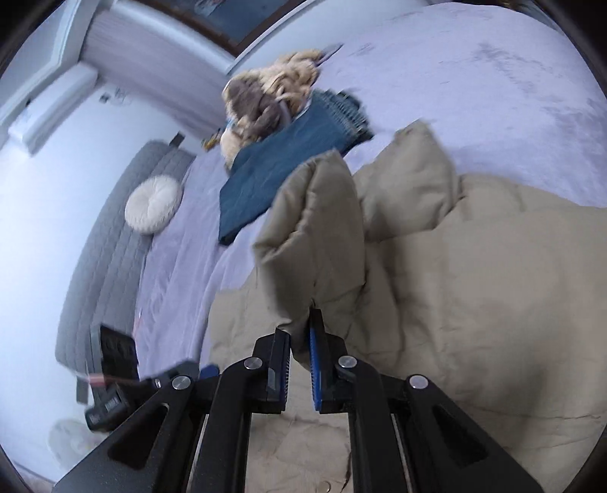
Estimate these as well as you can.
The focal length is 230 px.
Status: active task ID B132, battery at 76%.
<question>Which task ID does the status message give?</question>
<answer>Task ID B132</answer>
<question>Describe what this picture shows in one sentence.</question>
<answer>A black two-fingered gripper is pinching a fold of a beige garment on a bed with a pale lavender cover, with blue denim and other clothes lying beyond it.</answer>
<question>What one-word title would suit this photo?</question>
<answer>Laundry</answer>
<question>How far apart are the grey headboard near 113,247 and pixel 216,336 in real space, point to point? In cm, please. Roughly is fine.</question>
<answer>117</answer>
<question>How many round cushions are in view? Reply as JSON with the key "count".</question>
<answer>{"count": 1}</answer>
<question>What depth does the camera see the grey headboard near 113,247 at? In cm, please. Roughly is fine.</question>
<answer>104</answer>
